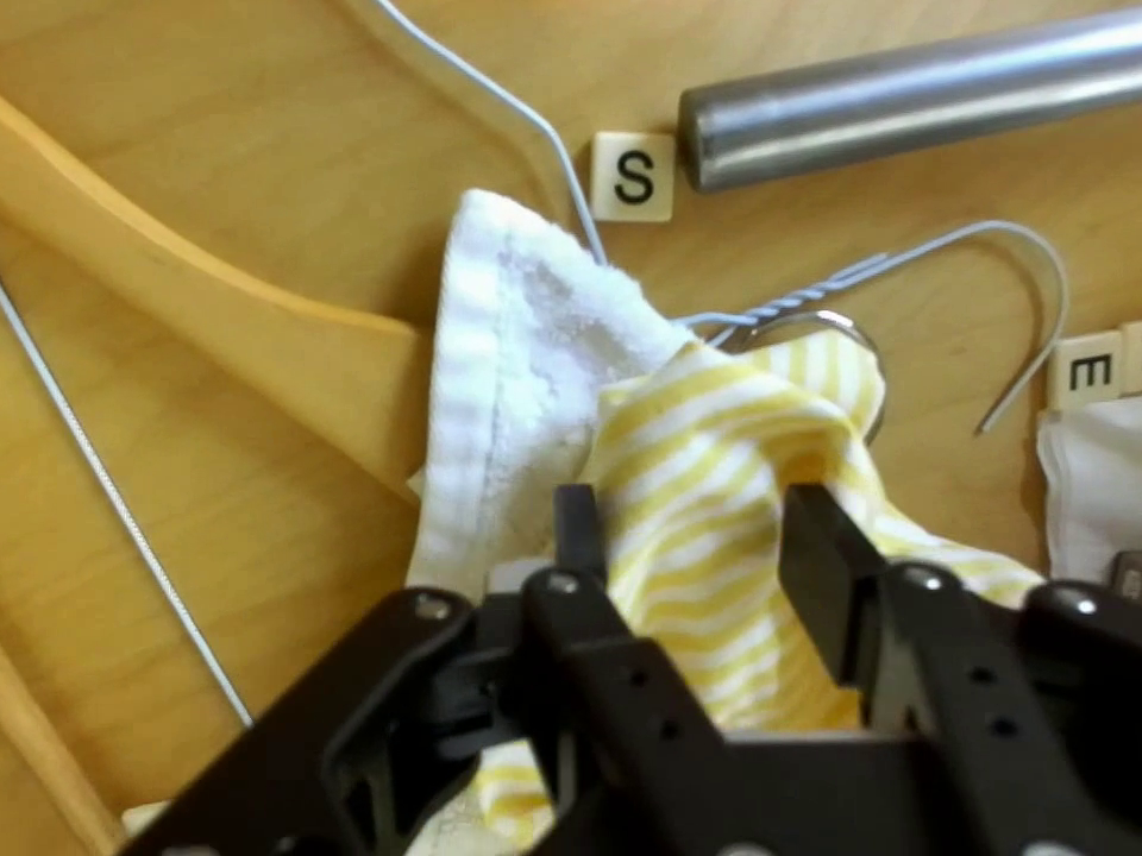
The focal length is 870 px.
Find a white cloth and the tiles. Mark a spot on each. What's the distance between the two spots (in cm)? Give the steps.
White cloth: at (534, 321), depth ≈ 19.3 cm
Tiles: at (632, 176), depth ≈ 19.6 cm
Difference in the image plane ≈ 4.0 cm
Depth difference = 19.6 - 19.3 = 0.3 cm
Total distance = √(difference in the image plane² + depth difference²) = √(4.0² + 0.3²) = 4.0 cm
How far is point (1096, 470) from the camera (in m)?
0.230
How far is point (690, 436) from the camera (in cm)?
17.3
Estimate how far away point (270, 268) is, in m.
0.193
